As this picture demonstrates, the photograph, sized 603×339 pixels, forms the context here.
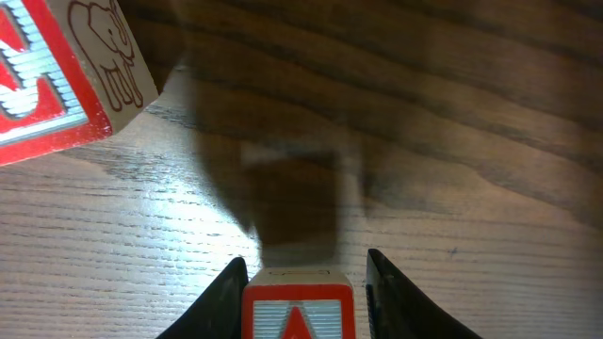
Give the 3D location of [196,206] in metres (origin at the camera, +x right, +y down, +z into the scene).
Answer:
(-0.034, 0.013, 0.101)

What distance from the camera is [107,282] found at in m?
0.11

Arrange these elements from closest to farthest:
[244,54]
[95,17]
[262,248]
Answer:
[95,17] → [244,54] → [262,248]

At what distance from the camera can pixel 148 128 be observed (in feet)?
0.29

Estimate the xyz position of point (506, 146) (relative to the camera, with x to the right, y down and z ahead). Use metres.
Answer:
(0.072, -0.008, 0.105)

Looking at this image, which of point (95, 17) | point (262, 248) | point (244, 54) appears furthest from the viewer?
point (262, 248)

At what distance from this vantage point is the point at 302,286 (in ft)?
0.25

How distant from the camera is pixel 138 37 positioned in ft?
0.26

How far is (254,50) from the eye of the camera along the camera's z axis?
0.275 ft

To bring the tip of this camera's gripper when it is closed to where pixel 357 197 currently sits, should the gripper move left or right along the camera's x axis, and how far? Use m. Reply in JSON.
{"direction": "right", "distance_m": 0.021}

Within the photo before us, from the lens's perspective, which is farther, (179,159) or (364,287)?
(364,287)

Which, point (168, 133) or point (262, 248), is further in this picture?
point (262, 248)

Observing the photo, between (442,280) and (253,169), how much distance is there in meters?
0.09

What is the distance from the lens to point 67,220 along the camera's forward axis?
9.7cm

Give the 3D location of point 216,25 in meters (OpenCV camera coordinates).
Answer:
(-0.022, -0.037, 0.080)

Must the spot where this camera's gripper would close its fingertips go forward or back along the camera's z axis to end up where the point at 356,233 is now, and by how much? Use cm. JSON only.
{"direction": "forward", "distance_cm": 1.8}

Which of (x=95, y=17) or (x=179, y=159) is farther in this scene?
(x=179, y=159)

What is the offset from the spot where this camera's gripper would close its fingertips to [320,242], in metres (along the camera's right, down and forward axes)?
(0.008, -0.007, 0.018)

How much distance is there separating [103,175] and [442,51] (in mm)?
109

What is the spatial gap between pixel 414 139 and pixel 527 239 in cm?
7.3

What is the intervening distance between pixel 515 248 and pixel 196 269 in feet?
0.42

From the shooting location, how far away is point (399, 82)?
0.09 m

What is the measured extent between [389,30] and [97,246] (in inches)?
4.54

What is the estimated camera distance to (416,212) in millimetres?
112

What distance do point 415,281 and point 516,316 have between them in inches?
2.47

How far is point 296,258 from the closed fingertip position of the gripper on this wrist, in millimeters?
20

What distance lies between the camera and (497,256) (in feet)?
0.41
